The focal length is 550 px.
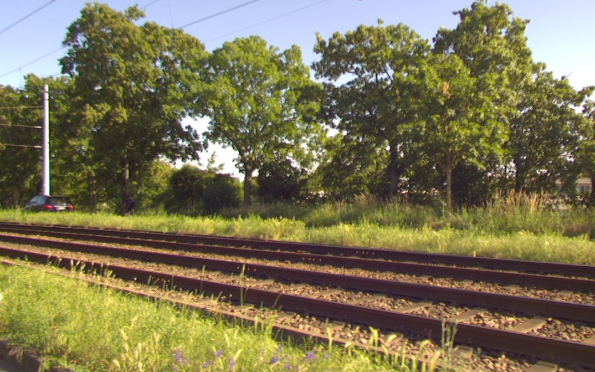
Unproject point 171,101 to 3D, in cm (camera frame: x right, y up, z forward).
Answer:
(-719, 474, 3272)

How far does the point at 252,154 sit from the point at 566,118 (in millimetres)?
19579

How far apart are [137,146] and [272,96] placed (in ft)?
30.9

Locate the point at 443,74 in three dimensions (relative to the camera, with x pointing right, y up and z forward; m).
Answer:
(5.45, 4.05, 20.17)

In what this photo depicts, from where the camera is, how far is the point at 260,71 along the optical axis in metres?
33.5

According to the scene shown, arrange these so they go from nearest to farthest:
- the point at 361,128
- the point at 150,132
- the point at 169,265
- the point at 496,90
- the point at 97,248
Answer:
1. the point at 169,265
2. the point at 97,248
3. the point at 496,90
4. the point at 361,128
5. the point at 150,132

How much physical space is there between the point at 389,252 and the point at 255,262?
2584 mm

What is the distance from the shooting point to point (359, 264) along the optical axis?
919 centimetres

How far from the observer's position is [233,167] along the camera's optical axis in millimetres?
37531

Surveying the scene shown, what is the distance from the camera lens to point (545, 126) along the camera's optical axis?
2531 centimetres

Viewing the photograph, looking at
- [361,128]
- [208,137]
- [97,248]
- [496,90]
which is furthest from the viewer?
[208,137]

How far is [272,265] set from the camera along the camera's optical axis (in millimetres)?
9984

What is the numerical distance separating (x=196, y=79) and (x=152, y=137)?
607cm

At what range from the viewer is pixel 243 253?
11.5m

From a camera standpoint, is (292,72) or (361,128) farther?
(292,72)

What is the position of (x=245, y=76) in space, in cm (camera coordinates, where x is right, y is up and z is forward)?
(-323, 675, 3551)

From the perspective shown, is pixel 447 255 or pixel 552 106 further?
pixel 552 106

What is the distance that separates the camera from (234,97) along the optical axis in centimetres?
3381

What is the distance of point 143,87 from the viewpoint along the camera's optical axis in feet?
112

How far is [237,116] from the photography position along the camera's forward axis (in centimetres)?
3256

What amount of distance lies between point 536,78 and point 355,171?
12.5 metres

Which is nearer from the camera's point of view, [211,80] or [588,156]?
[588,156]

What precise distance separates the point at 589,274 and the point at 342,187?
90.4 ft
